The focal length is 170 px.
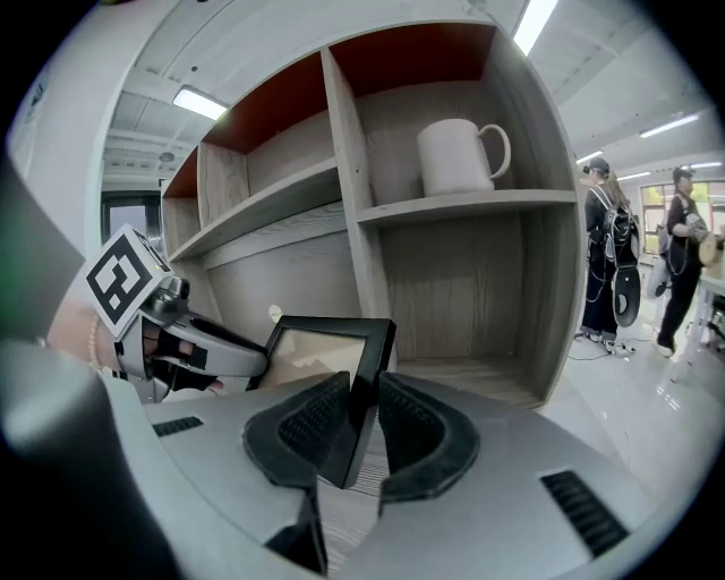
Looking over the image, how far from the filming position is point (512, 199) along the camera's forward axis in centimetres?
12.2

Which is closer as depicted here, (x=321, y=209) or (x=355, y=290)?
(x=321, y=209)

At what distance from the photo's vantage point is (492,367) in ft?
0.856

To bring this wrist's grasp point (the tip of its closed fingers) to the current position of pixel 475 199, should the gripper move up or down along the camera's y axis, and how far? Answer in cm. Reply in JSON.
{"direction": "up", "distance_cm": 13.7}

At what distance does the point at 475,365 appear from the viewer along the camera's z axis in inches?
11.10

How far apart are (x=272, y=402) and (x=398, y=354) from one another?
32.5 centimetres

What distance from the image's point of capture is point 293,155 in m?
0.299

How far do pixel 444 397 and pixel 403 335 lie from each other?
0.275 m

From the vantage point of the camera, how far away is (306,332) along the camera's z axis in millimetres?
151

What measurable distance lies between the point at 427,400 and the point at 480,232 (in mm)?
285

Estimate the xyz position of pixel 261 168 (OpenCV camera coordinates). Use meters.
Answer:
(-0.252, -0.294, 0.327)

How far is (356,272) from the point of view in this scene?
0.612 feet

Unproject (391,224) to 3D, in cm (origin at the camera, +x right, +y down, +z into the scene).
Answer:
(4.0, -9.5, 24.4)

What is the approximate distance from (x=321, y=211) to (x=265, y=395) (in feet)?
0.999

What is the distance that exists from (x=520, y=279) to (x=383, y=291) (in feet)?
0.827

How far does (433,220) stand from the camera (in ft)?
0.803

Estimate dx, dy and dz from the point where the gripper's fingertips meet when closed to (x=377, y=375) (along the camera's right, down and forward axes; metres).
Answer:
(0.016, 0.006, 0.003)

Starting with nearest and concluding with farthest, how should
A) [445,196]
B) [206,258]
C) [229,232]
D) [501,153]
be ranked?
1. [445,196]
2. [501,153]
3. [229,232]
4. [206,258]

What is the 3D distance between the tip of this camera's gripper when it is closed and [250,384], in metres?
0.141

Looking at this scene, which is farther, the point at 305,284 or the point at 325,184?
the point at 305,284

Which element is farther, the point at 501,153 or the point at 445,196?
the point at 501,153

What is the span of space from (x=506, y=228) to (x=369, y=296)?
264mm

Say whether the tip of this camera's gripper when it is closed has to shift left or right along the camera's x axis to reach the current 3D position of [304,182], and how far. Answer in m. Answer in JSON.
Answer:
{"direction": "left", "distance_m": 0.067}

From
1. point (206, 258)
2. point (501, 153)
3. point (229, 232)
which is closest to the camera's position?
point (501, 153)

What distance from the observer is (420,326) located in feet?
1.062

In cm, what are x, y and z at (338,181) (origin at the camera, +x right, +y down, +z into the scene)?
(-3.5, -14.3, 20.4)

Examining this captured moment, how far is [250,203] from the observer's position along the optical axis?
203 mm
